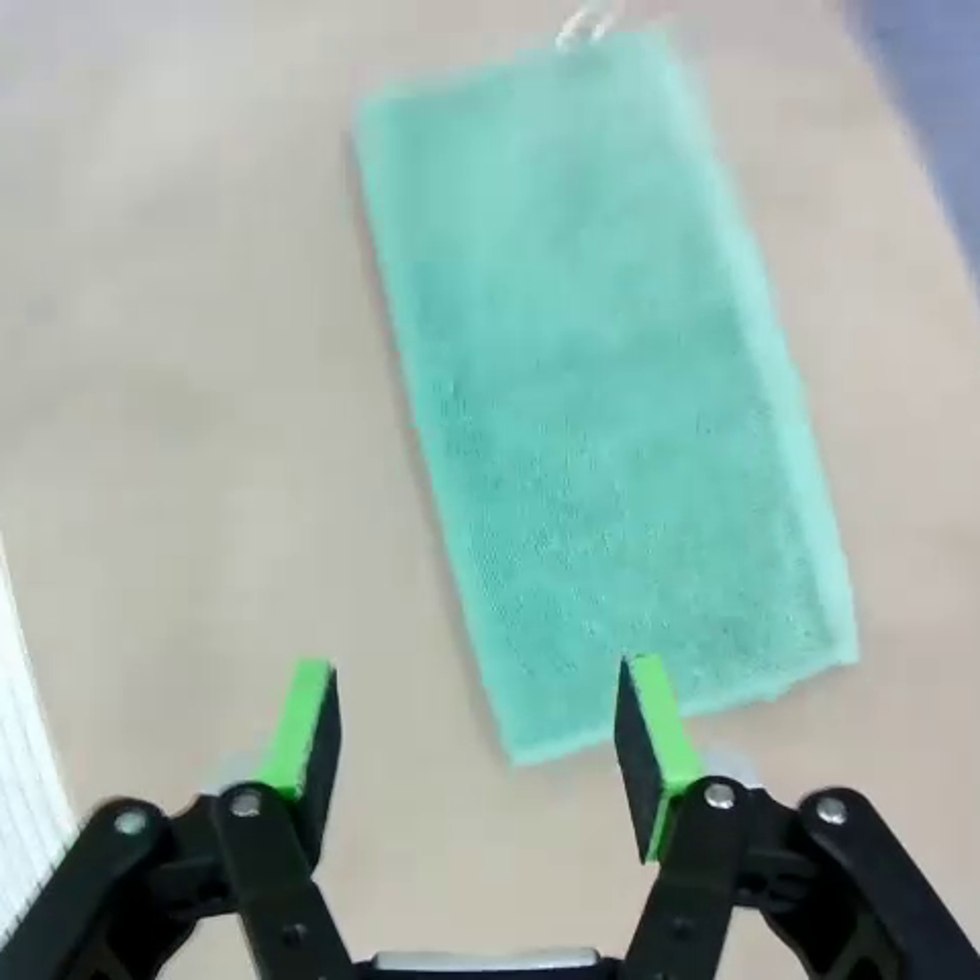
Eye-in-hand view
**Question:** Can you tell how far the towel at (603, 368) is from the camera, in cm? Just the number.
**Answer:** 35.2

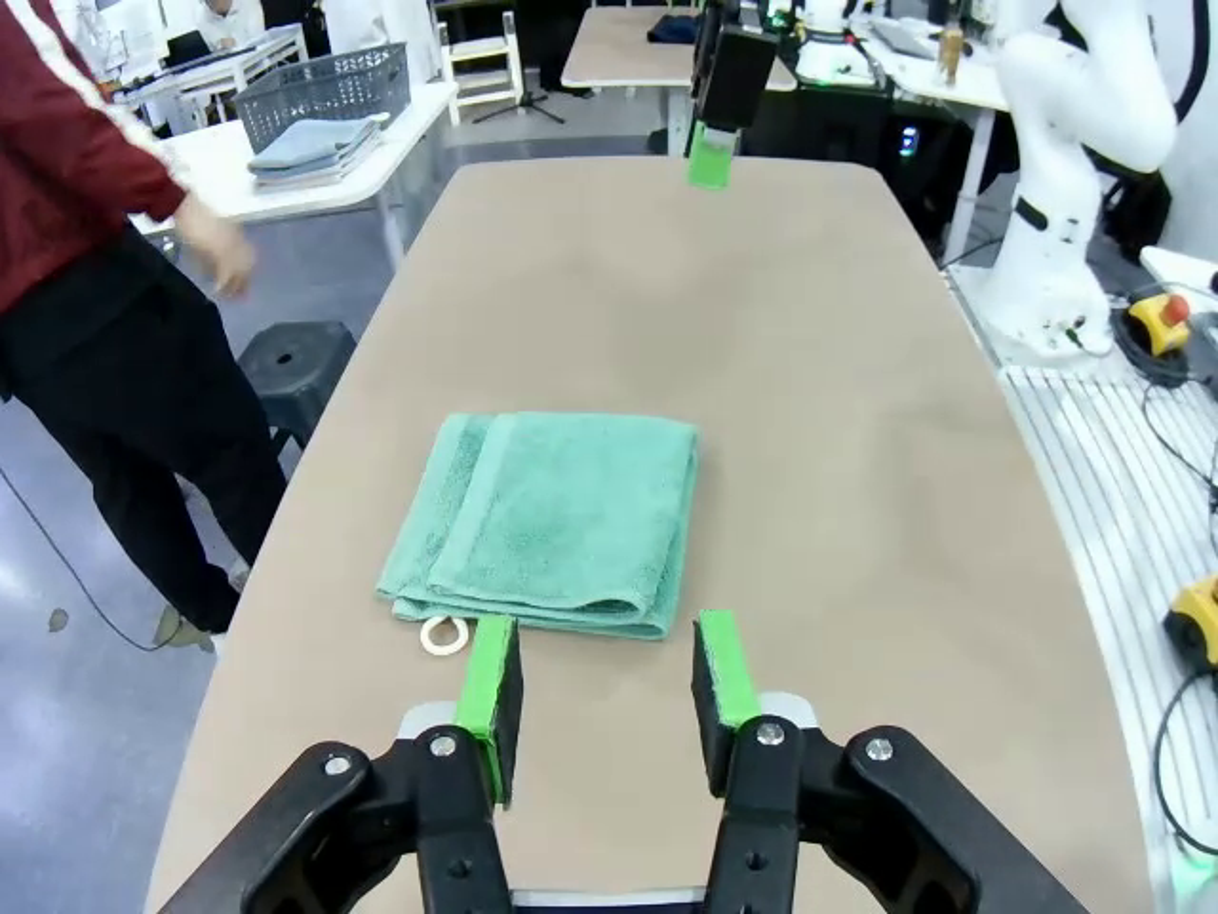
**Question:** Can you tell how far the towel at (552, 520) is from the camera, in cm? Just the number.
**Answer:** 47.4

